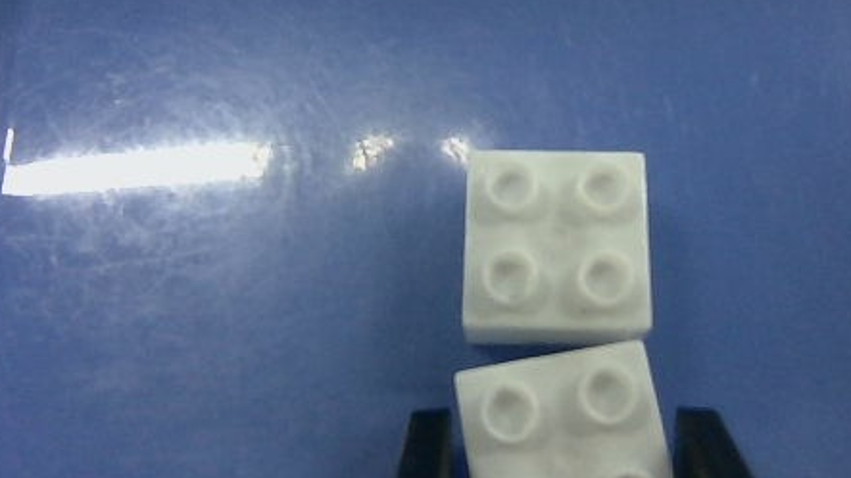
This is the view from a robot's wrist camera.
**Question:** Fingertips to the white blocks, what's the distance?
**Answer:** 1.5 in.

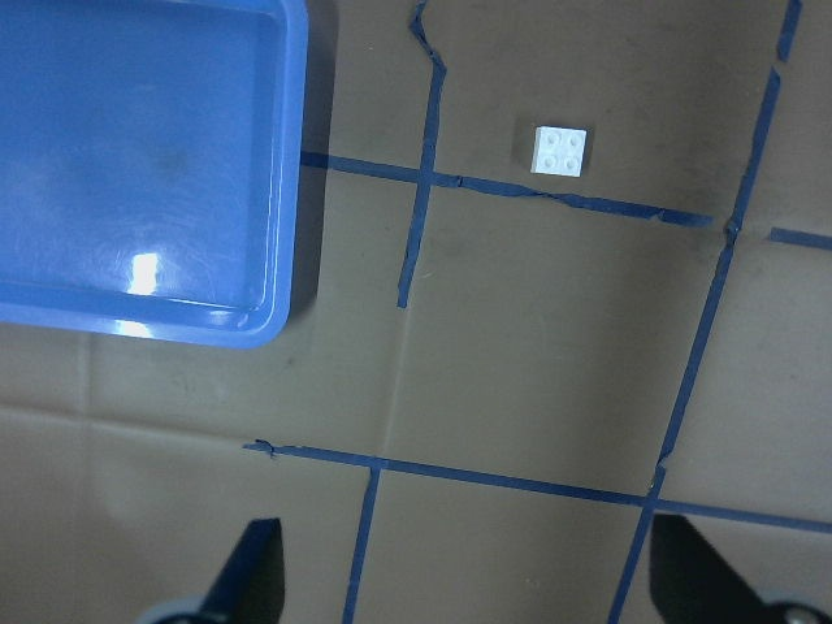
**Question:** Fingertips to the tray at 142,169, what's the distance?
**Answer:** 15.5 in.

